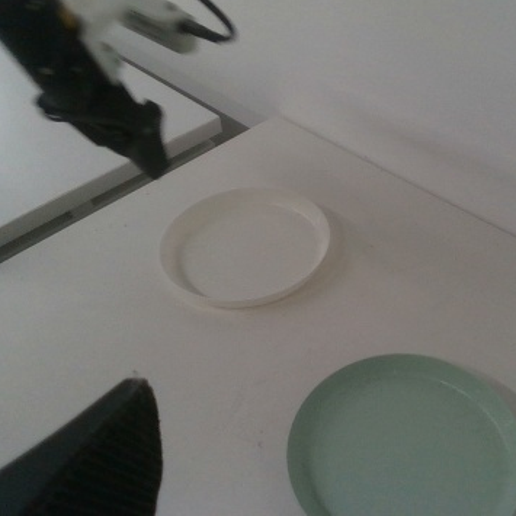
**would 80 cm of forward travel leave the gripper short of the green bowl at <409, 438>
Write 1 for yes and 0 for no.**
0

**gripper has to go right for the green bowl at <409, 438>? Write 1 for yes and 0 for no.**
1

